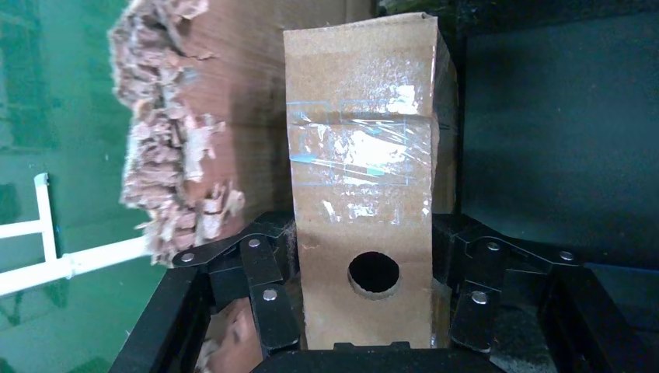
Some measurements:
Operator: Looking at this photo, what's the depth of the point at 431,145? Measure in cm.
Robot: 12.2
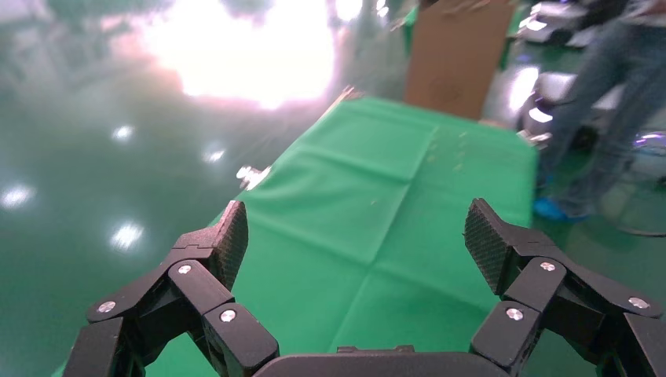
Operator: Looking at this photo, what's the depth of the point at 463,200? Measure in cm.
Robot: 76.6
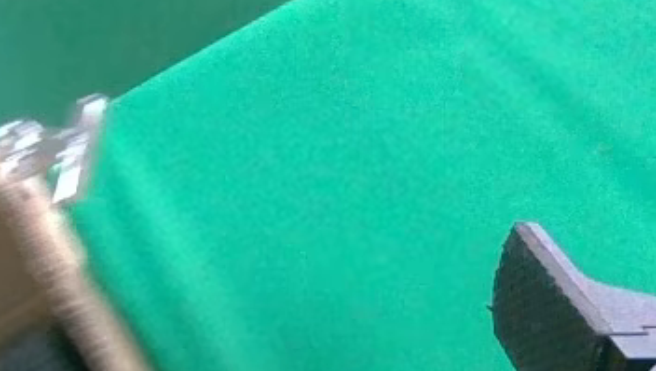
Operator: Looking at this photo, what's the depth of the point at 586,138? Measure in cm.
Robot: 50.6
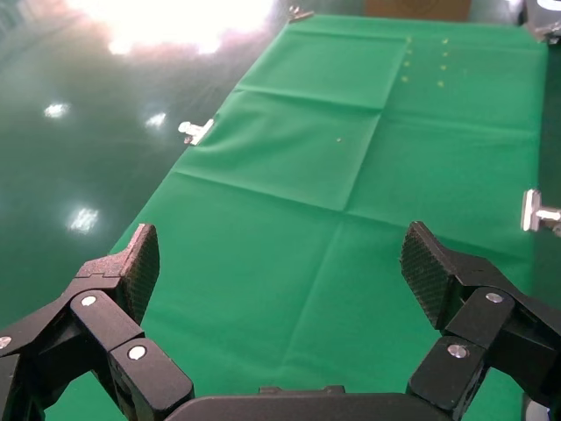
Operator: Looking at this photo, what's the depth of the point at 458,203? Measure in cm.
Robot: 60.9
